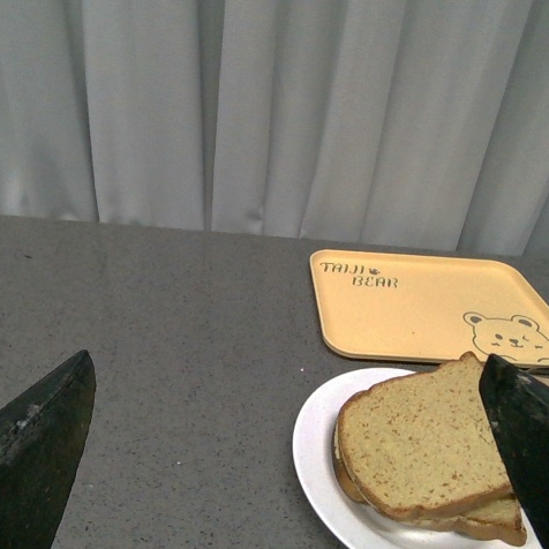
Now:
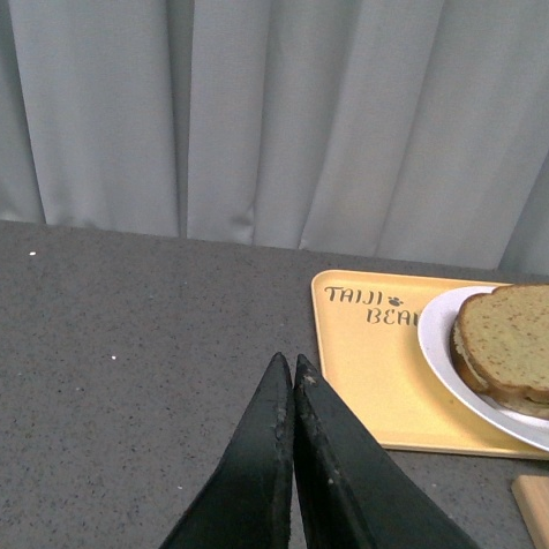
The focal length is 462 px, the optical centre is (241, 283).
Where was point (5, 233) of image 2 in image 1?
[69, 228]
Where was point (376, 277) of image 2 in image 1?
[360, 255]
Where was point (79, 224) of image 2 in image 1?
[125, 222]
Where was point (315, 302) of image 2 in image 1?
[313, 272]
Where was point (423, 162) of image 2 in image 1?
[391, 166]
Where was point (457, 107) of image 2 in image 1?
[413, 125]
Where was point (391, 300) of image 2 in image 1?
[371, 270]
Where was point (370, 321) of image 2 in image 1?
[355, 284]
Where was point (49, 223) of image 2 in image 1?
[102, 221]
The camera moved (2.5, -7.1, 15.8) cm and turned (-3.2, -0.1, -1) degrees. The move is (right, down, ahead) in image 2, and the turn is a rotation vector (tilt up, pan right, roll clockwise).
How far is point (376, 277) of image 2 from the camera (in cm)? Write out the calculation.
In image 1: (360, 255)
Lens distortion: small
With the camera's turn undone = (360, 255) rotated by (3.2, 0.1, 1) degrees = (362, 231)
Parallax in y = 231 − 277 = -46 px
Pixels from centre = 231 − 283 = -52 px
Depth = (focal length × move down − pixels from centre × move ahead) / parallax = (462 × (-7.1) − (-52) × 15.8) / (-46) = (-3280.2 − (-821.6)) / (-46) = -2458.6 / (-46) = 53.4 cm
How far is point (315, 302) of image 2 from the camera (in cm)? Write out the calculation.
In image 1: (313, 272)
Lens distortion: small
With the camera's turn undone = (313, 272) rotated by (3.2, 0.1, 1) degrees = (314, 247)
Parallax in y = 247 − 302 = -55 px
Pixels from centre = 247 − 283 = -36 px
Depth = (focal length × move down − pixels from centre × move ahead) / parallax = (462 × (-7.1) − (-36) × 15.8) / (-55) = (-3280.2 − (-568.8)) / (-55) = -2711.4 / (-55) = 49.3 cm
